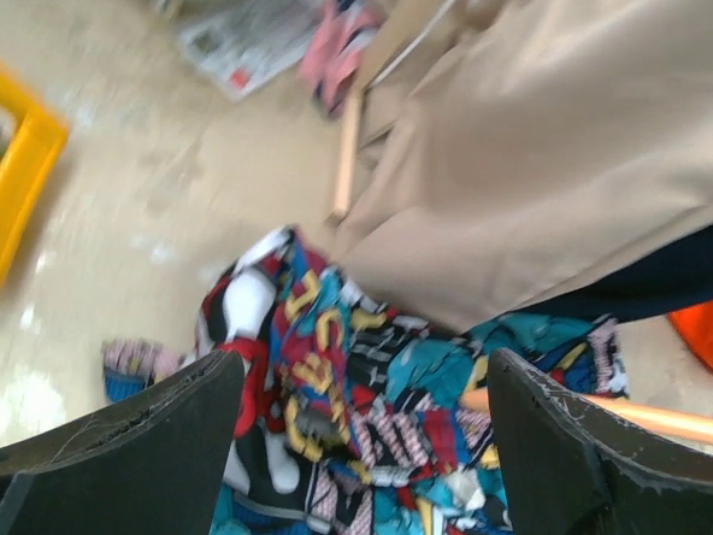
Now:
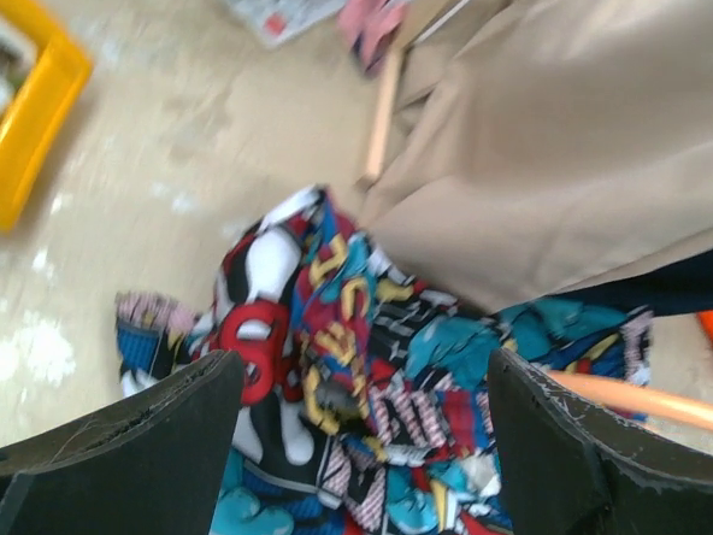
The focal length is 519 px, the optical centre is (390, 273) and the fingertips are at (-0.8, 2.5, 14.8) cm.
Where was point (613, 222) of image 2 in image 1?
[551, 241]
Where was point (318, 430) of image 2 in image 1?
[303, 458]
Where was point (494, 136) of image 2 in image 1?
[450, 166]
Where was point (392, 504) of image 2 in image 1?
[380, 524]
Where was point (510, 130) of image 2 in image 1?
[464, 160]
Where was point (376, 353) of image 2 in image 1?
[356, 380]
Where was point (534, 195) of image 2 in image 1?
[484, 220]
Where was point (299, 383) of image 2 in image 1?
[282, 414]
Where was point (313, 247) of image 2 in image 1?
[287, 284]
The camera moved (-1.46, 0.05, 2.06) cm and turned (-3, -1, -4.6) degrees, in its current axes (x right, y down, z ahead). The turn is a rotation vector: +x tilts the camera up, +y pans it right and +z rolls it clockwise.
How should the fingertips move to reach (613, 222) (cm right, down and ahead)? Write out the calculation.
Match in image 1: (551, 241)
Lens distortion: small
With the camera's turn undone = (551, 241) rotated by (3, 1, 4.6) degrees = (565, 227)
Disparity in x = 565 - 613 = -48 px
Pixels from centre = 565 - 390 = 175 px
Depth = (focal length · move right - pixels from centre · move ahead) / disparity = (519 · (-1.46) - 175 · 2.06) / (-48) = (-757.74 - 360.5) / (-48) = -1118.24 / (-48) = 23.3 cm
Right of the camera = (x - centre x) · depth / focal length = (613 - 390) · 23.3 / 519 = 10.0 cm
Down from the camera = (y - centre y) · depth / focal length = (222 - 273) · 23.3 / 519 = -2.3 cm
From the fingertips = (right, down, depth) - fingertips = (10.0, -2.3, 23.3) - (-0.8, 2.5, 14.8) = (10.8, -4.8, 8.5) cm
If I closed now, would that point be between the fingertips? no
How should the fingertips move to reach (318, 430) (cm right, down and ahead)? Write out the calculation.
Match in image 1: (303, 458)
Lens distortion: small
With the camera's turn undone = (303, 458) rotated by (3, 1, 4.6) degrees = (300, 420)
Disparity in x = 300 - 318 = -18 px
Pixels from centre = 300 - 390 = -90 px
Depth = (focal length · move right - pixels from centre · move ahead) / disparity = (519 · (-1.46) - (-90) · 2.06) / (-18) = (-757.74 - (-185.4)) / (-18) = -572.34 / (-18) = 31.8 cm
Right of the camera = (x - centre x) · depth / focal length = (318 - 390) · 31.8 / 519 = -4.4 cm
Down from the camera = (y - centre y) · depth / focal length = (430 - 273) · 31.8 / 519 = 9.6 cm
From the fingertips = (right, down, depth) - fingertips = (-4.4, 9.6, 31.8) - (-0.8, 2.5, 14.8) = (-3.6, 7.1, 17.0) cm
If I closed now, would that point be between the fingertips? no
